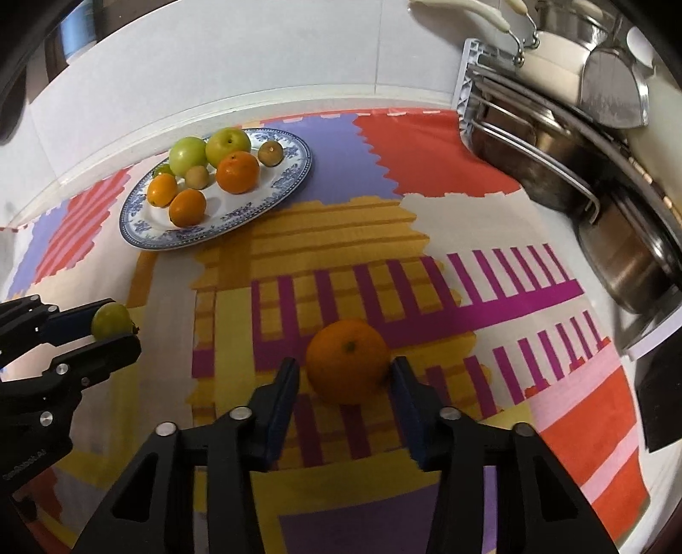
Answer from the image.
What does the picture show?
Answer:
Black robot grippers work over a table with a colourful patterned cloth, a plate of fruit and some metal cookware beside it.
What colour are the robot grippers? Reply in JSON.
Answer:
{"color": "black"}
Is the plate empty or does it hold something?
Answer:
The plate is holding several pieces of fruit.
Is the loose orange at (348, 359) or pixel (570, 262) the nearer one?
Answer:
The loose orange at (348, 359)
